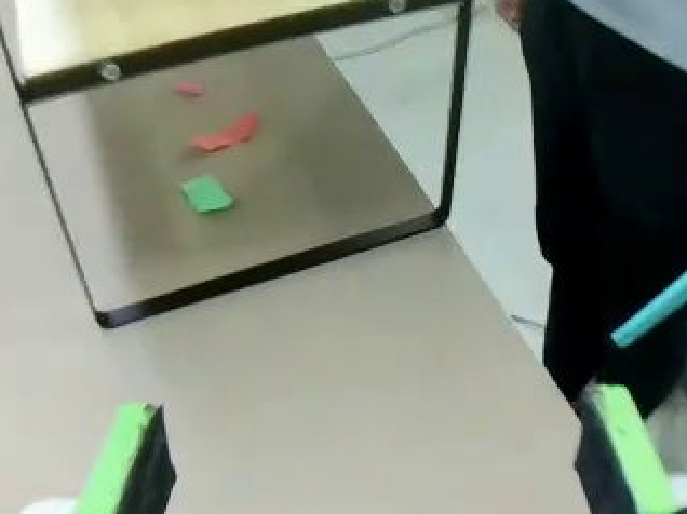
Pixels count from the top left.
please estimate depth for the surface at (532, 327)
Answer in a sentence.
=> I'd say 1.453 m.
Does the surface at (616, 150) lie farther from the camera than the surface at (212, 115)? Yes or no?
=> yes
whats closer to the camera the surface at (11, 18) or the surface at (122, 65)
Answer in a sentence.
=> That's the surface at (122, 65).
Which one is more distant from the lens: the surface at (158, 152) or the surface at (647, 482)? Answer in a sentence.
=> The surface at (158, 152) is further away.
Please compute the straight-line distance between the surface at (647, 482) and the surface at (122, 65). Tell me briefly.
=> Around 0.261 m, point to point.
